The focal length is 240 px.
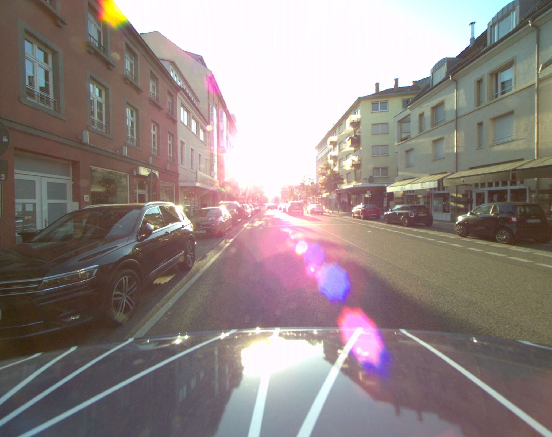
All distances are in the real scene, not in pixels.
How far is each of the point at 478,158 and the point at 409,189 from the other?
5.84 meters

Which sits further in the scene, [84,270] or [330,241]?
[330,241]

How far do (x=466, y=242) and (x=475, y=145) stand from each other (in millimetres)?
9158

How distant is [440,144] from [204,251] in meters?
19.8

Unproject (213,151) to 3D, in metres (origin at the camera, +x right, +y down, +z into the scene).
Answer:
(-7.09, -7.66, 27.39)

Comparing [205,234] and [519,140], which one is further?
[519,140]

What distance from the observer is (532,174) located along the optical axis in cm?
1108

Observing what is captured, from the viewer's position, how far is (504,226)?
8.98 meters

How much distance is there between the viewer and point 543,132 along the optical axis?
11.6m

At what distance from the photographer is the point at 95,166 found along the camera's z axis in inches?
363

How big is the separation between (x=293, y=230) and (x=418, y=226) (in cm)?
898

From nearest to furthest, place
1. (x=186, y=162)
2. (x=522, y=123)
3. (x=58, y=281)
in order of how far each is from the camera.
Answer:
(x=58, y=281) → (x=522, y=123) → (x=186, y=162)

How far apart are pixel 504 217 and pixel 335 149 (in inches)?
1631

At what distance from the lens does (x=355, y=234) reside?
12.2 metres

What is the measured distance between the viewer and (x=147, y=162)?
1283 cm

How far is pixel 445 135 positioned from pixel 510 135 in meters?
4.86

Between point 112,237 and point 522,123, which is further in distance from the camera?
point 522,123

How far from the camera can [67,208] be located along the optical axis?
27.4 feet

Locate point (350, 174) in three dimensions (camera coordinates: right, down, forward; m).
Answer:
(12.25, -7.35, 39.91)

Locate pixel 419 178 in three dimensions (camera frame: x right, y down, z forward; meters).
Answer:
(12.76, -3.56, 21.50)

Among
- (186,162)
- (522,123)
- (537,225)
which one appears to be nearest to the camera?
(537,225)

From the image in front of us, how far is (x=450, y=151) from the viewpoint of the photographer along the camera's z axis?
17.5 metres

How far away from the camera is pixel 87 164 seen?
28.8 ft
